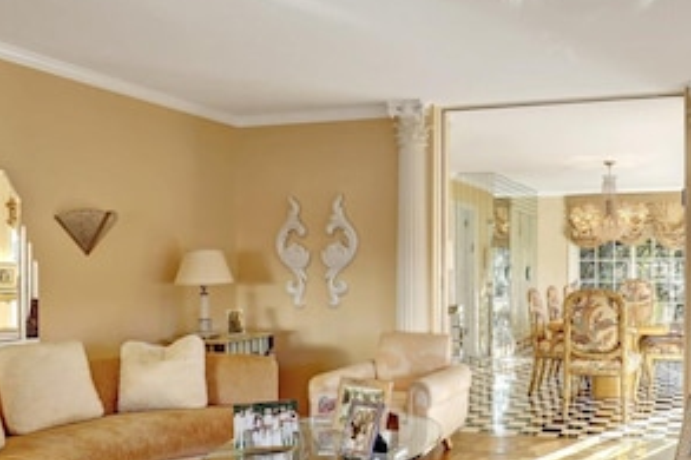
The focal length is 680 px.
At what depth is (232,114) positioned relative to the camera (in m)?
5.85

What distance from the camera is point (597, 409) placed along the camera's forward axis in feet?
18.7

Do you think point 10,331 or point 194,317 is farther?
point 194,317

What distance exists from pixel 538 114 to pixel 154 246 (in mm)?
3059

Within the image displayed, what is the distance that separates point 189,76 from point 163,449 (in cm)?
236

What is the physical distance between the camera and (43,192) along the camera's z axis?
4.52 metres

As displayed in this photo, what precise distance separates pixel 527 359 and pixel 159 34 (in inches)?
264

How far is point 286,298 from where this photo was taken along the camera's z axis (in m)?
5.65

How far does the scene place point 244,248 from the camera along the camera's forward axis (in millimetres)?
5859

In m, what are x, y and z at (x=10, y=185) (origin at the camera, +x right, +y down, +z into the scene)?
(-1.78, -0.22, 4.30)

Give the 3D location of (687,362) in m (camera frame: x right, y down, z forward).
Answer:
(2.32, 0.89, 4.23)

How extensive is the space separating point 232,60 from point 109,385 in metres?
2.00

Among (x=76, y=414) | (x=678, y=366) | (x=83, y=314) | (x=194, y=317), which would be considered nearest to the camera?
(x=76, y=414)

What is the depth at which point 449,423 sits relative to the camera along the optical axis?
4329 mm

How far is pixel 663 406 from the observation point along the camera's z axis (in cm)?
566

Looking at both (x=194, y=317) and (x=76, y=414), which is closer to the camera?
(x=76, y=414)

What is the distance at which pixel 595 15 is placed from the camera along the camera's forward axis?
3.22 meters

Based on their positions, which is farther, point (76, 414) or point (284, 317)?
point (284, 317)

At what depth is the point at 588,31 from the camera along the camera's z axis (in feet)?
11.3

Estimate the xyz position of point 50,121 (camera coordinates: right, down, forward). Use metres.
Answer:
(-1.68, -0.62, 4.60)

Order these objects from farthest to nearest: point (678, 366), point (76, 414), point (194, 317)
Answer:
point (678, 366)
point (194, 317)
point (76, 414)

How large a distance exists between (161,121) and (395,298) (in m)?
2.09

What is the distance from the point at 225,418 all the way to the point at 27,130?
2.02 m
